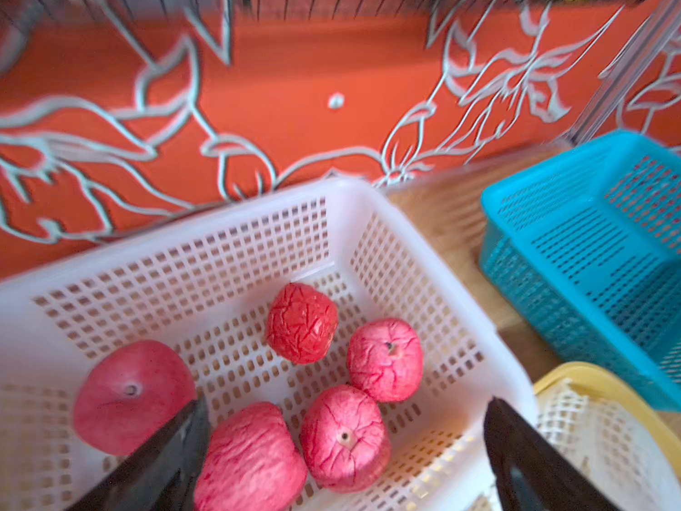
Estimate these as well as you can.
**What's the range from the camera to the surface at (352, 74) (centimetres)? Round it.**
approximately 34 cm

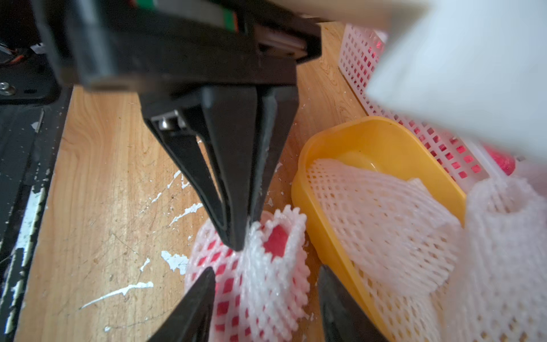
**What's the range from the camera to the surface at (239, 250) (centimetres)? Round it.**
approximately 10 cm

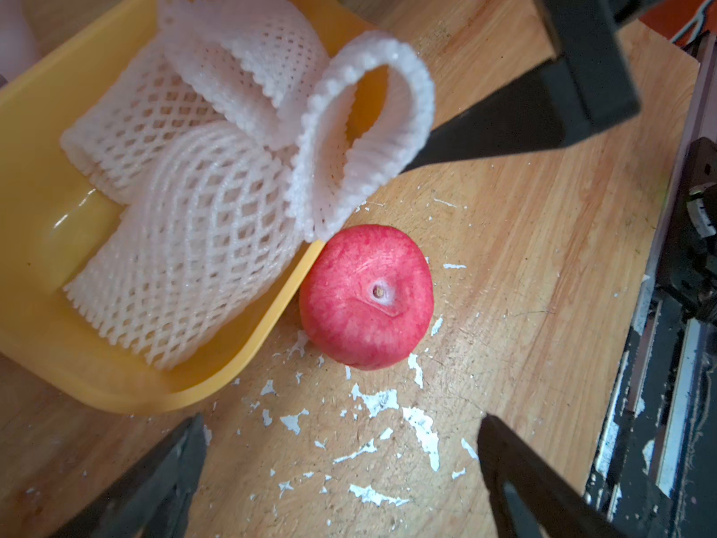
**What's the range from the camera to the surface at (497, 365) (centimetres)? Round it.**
approximately 23 cm

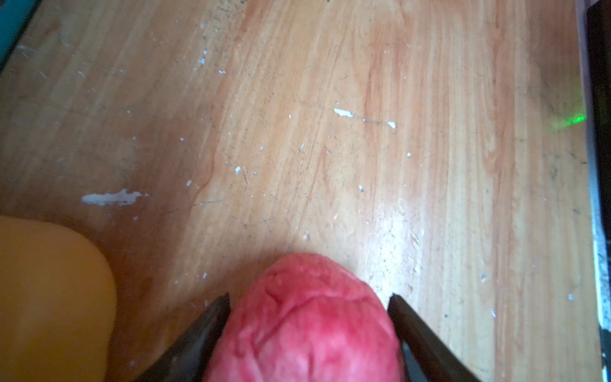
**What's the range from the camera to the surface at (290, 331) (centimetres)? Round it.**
approximately 7 cm

